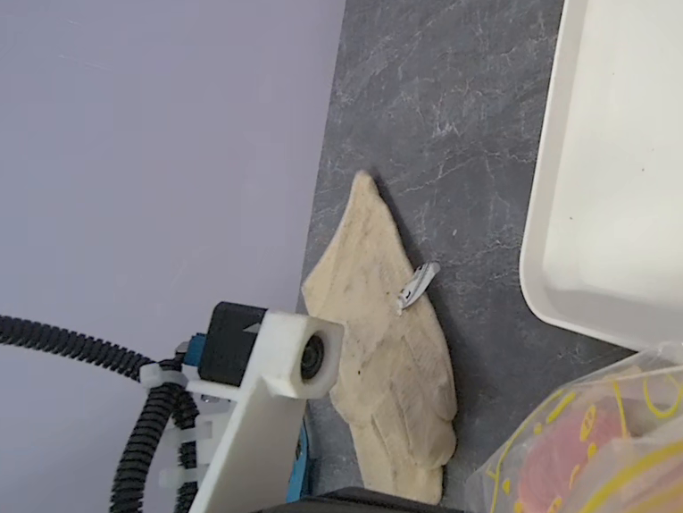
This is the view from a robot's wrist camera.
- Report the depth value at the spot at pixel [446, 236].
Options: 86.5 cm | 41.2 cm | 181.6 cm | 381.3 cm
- 41.2 cm
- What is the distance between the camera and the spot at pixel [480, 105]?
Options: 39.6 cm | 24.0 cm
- 39.6 cm
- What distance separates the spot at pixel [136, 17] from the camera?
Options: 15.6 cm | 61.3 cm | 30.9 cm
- 61.3 cm
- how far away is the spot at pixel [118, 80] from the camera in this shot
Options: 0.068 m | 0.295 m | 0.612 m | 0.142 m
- 0.612 m
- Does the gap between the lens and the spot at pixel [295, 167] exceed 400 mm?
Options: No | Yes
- Yes
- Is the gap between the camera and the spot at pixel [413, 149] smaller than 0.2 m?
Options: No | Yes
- No
